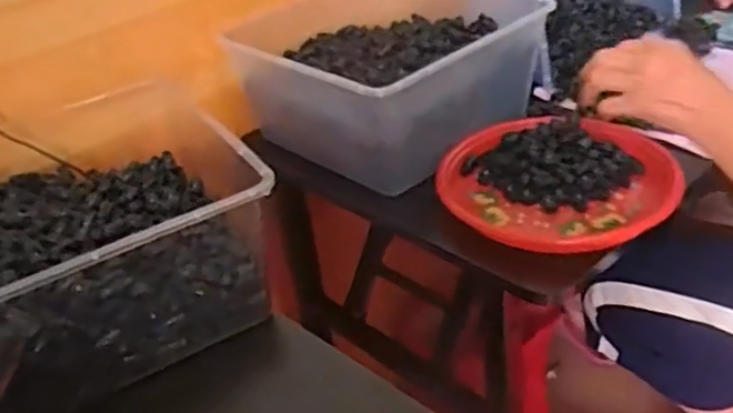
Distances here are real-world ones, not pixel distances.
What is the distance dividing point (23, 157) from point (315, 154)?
1.074ft

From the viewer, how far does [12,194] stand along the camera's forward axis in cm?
73.0

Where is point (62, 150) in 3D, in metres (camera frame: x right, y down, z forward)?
(-0.342, -0.063, 0.835)

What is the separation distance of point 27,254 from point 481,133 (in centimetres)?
49.8

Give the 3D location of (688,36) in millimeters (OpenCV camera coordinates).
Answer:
(494, -262, 1140)

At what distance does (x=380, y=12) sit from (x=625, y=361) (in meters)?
0.629

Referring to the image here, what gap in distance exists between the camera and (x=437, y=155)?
828mm

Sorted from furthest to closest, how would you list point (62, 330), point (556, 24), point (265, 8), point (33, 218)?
point (556, 24), point (265, 8), point (33, 218), point (62, 330)

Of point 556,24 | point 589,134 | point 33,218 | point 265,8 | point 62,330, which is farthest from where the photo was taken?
point 556,24

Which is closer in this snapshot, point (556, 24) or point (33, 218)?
point (33, 218)

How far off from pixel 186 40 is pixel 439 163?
0.349 meters

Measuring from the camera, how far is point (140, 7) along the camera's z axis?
2.839ft

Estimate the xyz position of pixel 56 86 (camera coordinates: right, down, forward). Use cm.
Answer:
(-34.3, -13.3, 81.9)

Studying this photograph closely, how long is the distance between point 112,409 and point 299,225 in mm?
464

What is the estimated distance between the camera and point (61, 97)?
82.3 cm

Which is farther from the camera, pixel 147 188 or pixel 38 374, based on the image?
pixel 147 188

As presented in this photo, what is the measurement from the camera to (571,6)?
1114mm

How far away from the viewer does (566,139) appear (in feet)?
2.772

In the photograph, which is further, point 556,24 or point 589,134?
point 556,24

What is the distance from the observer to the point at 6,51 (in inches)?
30.57

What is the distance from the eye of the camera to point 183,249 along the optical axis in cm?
63.9

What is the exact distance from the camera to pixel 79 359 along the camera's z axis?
0.588m

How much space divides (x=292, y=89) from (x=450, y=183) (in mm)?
213
